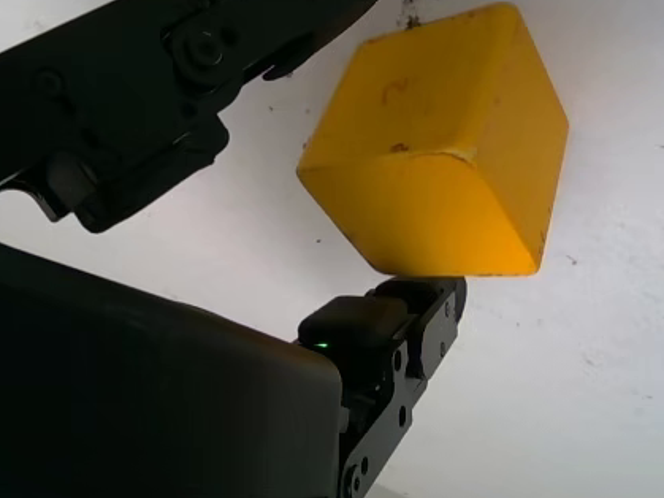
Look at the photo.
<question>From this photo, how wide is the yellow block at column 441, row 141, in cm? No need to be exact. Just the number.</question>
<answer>7</answer>
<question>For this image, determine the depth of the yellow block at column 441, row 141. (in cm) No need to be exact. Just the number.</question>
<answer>13</answer>
